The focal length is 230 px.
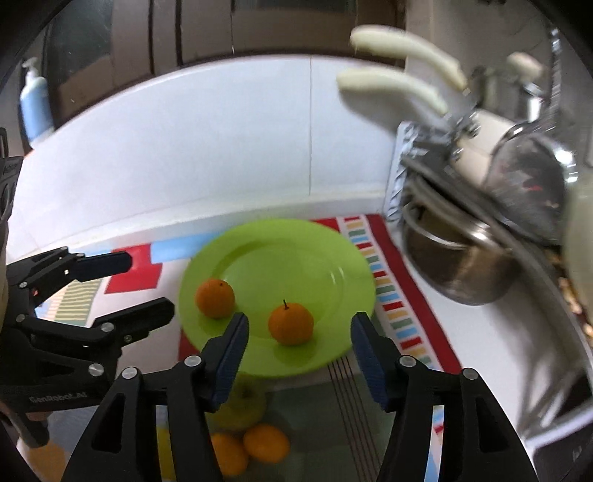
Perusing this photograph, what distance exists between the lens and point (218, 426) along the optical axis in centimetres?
13.1

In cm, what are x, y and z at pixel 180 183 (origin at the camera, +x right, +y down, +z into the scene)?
(-16.6, -9.9, 27.5)

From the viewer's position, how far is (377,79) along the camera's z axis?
184mm

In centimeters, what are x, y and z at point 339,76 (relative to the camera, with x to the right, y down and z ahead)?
(4.6, -20.7, 20.3)

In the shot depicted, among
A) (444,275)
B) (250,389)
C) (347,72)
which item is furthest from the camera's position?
(444,275)

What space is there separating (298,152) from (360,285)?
190 mm

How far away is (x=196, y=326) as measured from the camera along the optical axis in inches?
8.08

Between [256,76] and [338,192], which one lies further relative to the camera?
[338,192]

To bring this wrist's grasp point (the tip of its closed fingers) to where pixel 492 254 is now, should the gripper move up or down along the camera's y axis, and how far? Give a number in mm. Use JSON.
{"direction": "up", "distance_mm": 36}

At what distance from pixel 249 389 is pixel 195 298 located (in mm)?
112

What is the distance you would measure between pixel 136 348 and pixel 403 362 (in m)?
0.264

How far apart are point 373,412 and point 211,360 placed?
0.522 feet

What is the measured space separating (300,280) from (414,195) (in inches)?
6.67

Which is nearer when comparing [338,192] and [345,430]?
[345,430]

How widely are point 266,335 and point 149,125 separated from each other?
0.289 metres

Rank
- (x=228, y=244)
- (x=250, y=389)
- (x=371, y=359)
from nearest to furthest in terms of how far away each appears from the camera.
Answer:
1. (x=371, y=359)
2. (x=250, y=389)
3. (x=228, y=244)

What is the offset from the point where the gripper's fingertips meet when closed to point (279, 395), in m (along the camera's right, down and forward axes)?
(-0.019, 0.087, 0.043)

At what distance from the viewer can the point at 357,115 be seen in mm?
262

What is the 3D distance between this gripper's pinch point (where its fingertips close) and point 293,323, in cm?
6.3

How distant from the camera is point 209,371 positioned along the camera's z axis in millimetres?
71

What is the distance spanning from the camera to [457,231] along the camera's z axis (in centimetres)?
18.9

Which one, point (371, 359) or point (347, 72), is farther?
point (347, 72)

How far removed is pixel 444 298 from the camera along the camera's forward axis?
24.5 centimetres

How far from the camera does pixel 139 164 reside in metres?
0.237

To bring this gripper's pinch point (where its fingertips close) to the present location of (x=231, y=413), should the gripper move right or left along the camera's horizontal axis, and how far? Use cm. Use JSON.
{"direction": "left", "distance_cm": 4.9}

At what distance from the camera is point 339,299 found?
23.8 cm

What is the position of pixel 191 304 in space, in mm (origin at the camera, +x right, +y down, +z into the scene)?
(-118, 54, 225)
